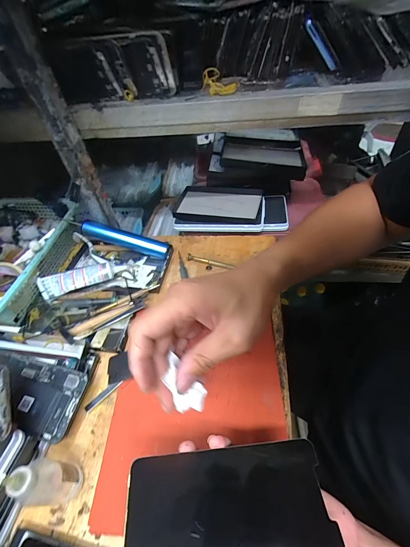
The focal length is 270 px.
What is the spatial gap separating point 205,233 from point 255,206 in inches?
4.39

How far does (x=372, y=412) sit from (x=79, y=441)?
347 millimetres

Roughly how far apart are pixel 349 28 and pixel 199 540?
0.51 metres

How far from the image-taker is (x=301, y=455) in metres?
0.22

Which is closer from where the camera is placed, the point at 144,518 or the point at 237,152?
the point at 144,518

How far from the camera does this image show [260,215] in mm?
514

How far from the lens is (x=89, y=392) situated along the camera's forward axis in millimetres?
347

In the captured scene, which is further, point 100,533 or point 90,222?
point 90,222

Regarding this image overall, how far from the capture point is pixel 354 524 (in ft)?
0.67

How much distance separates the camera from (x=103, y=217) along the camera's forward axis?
461 mm

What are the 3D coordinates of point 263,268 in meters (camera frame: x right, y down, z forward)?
(0.052, -0.005, 0.236)

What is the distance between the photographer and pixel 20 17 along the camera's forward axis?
10.85 inches

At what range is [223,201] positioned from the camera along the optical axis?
55.6 centimetres

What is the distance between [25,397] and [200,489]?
237 mm

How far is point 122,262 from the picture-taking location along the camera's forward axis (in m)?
0.48

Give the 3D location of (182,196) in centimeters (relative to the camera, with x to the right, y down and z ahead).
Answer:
(-4.9, -16.6, 57.9)

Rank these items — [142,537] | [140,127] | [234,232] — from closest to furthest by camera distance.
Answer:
[142,537], [140,127], [234,232]

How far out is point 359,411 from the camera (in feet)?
1.12

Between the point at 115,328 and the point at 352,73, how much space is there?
471 mm

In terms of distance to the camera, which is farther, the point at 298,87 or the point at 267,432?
the point at 298,87

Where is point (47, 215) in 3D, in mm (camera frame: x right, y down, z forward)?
(-310, -114, 525)

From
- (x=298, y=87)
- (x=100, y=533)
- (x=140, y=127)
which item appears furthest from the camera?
(x=140, y=127)

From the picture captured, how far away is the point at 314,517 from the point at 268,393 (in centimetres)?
13.7
